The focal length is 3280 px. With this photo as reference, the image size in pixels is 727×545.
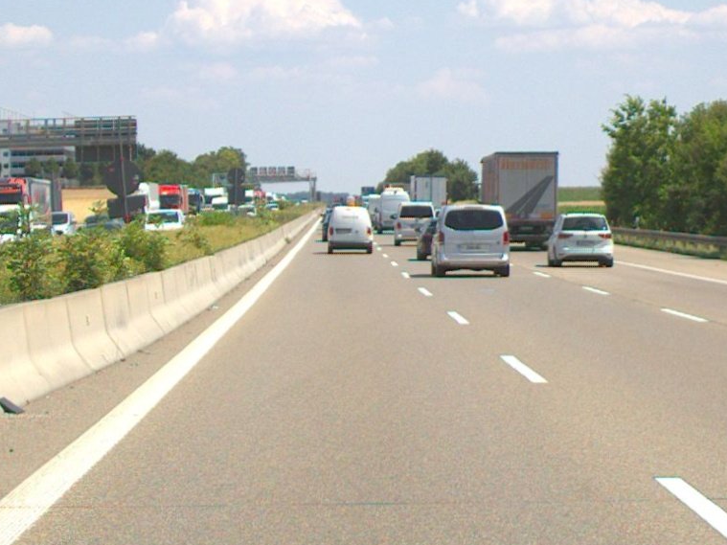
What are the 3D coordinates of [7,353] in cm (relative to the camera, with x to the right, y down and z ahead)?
(-277, 63, 2554)

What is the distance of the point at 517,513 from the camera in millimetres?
17244

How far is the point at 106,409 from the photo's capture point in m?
26.4

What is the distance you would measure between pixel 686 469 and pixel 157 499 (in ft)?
12.3

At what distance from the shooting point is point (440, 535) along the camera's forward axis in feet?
52.4

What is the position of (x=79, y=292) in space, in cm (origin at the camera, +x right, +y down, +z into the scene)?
(-274, 19, 3161)

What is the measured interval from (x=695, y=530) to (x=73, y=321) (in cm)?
1443

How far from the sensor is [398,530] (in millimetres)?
16302

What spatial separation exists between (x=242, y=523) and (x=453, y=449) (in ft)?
17.4

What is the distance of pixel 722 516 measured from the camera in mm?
17041

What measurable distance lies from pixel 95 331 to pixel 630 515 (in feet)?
50.1

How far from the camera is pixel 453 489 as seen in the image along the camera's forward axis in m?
18.6

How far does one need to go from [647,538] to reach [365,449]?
5.98 m

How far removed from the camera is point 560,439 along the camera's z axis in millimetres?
23050

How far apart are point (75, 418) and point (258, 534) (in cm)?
912

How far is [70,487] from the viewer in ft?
61.4

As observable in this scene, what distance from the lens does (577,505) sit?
17.7 metres

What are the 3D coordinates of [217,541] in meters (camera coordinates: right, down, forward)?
(-0.69, 1.27, 15.63)
